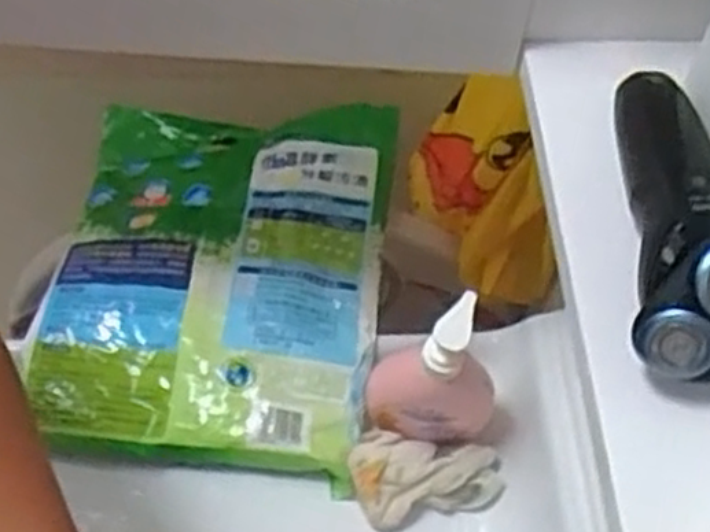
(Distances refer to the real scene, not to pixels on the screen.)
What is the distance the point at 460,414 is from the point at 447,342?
0.091m

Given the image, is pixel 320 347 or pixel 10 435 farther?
pixel 320 347

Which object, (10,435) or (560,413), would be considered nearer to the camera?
(10,435)

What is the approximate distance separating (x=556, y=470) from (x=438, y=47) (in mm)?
352

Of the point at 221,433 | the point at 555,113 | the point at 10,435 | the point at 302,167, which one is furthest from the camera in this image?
the point at 302,167

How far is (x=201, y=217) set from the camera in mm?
788

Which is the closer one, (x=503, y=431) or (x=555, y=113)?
(x=555, y=113)

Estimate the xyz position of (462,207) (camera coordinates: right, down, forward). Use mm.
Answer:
(88, -48, 818)

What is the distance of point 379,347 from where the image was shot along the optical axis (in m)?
0.761

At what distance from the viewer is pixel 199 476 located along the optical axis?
2.382ft

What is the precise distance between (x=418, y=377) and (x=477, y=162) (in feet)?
0.685

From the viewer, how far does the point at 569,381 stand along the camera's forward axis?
0.729 m

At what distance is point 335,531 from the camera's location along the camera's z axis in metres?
0.723

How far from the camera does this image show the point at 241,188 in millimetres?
806

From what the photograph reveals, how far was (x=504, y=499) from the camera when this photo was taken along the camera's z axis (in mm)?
721

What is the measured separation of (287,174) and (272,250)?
7.1 centimetres

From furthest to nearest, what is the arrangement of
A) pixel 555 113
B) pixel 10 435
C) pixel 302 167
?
pixel 302 167, pixel 555 113, pixel 10 435

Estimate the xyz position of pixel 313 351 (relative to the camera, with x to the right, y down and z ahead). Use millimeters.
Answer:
(-30, 63, 731)

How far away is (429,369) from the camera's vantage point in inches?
24.71

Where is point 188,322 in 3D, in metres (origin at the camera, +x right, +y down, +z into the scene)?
(-0.122, 0.042, 0.734)

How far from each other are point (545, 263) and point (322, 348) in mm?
198

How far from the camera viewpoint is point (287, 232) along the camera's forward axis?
2.538 feet

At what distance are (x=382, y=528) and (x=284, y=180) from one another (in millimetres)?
280
